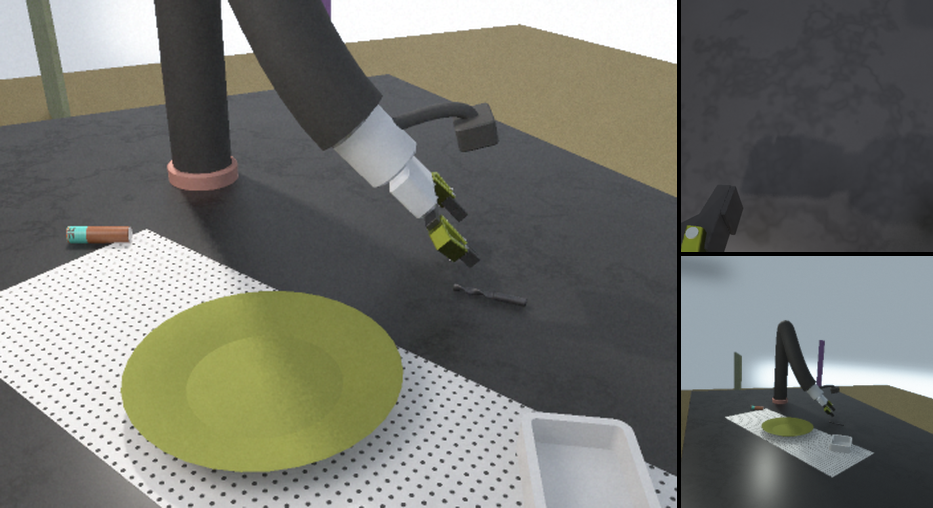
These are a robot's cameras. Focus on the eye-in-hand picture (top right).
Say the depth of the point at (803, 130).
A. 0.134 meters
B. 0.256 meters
A
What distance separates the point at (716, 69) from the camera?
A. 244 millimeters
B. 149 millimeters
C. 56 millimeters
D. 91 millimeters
B
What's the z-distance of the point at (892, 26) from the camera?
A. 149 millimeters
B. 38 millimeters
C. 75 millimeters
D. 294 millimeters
A
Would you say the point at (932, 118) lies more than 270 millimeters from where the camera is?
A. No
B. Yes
A
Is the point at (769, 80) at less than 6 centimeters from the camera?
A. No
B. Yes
A
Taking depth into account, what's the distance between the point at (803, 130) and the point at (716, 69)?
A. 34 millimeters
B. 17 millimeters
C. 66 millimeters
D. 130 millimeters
C
